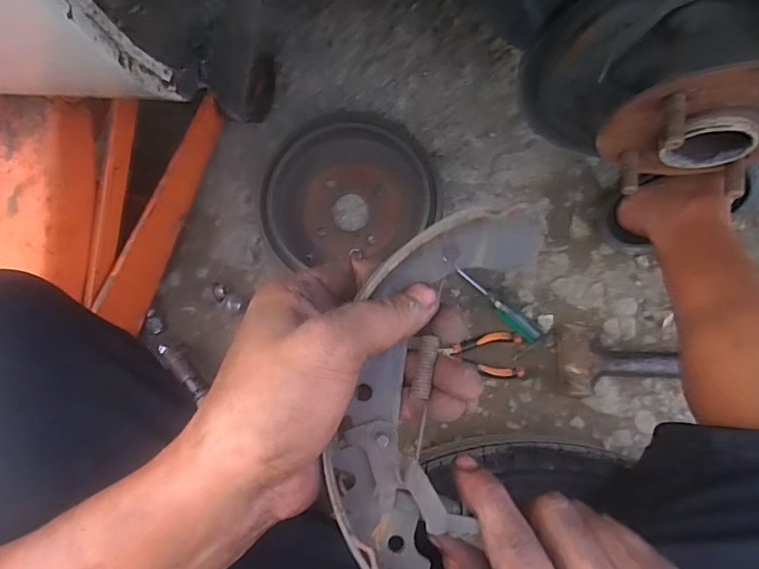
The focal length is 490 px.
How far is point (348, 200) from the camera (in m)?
0.628
